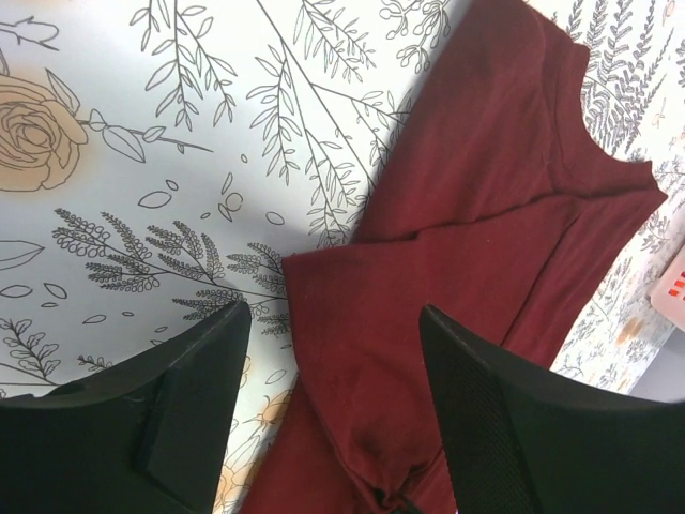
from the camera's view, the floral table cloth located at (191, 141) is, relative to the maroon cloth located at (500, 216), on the left.
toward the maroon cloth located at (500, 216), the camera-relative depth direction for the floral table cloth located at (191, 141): farther
